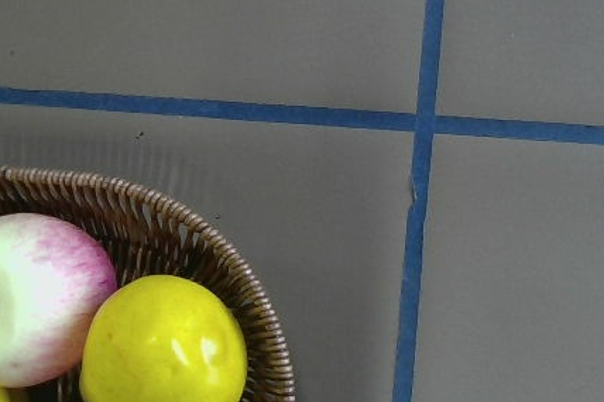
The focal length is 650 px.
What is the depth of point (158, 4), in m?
0.367
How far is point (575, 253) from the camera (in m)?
0.340
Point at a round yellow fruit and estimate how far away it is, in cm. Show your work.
Position in the image: (160, 353)
Endpoints: (91, 327), (244, 389)
Apparent size = √((244 - 91)² + (389 - 327)²) = 165 px
Physical size ≈ 7.3 cm
Distance = focal length × physical size / apparent size = 650 × 7.3 / 165 = 28.8 cm
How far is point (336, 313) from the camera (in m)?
0.348
